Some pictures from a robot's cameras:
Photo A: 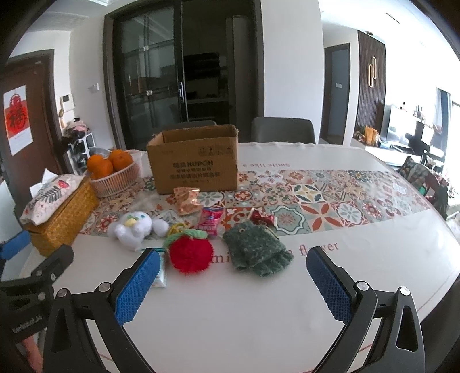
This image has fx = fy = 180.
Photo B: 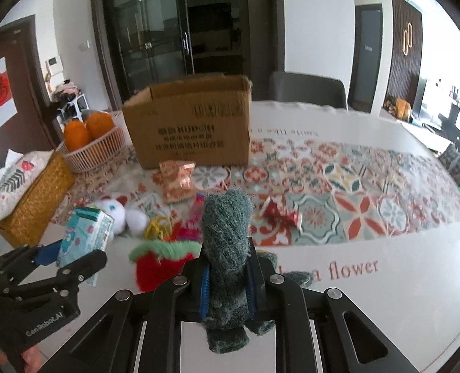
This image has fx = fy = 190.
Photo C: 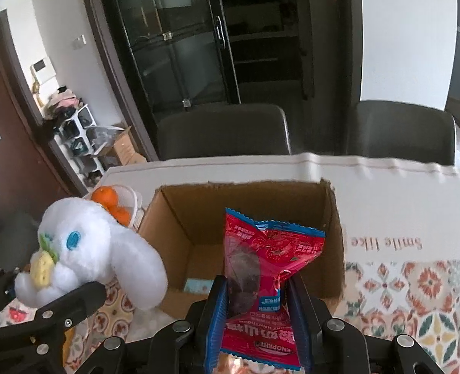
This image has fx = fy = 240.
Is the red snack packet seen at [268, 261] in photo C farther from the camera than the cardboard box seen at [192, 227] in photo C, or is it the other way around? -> the cardboard box
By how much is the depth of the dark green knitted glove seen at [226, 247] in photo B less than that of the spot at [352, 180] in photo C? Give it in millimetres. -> 372 mm
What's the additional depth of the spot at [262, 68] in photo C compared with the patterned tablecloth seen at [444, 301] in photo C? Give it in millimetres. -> ~2601 mm
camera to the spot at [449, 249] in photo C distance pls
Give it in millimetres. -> ~281 mm
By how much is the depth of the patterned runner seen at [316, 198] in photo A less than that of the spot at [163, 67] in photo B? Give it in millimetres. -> 885 mm
